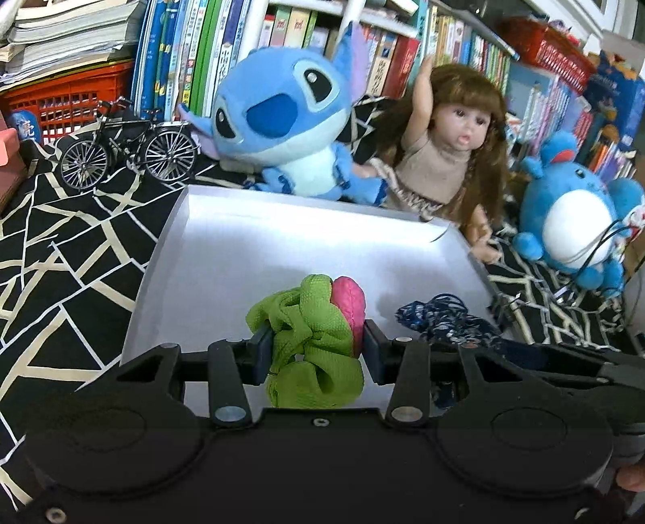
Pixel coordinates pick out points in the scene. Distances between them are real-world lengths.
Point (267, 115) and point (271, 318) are 19 centimetres apart.
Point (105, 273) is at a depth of 20 centimetres.
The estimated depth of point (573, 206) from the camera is 33 centimetres.
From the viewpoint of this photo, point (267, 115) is 24 centimetres away.
